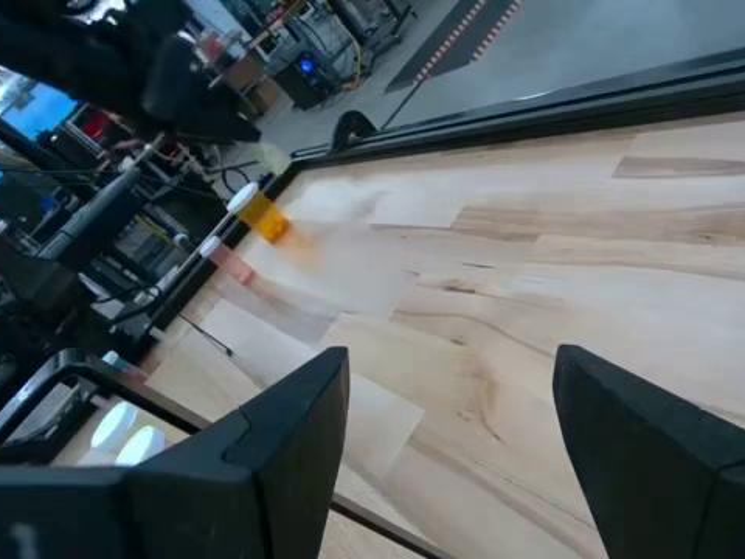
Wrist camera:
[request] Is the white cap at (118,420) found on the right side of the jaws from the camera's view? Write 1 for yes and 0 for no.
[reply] 0
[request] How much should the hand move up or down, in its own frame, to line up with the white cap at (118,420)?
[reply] It's 0.106 meters down in the gripper's frame.
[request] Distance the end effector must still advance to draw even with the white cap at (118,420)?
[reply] About 0.127 meters along the axis.
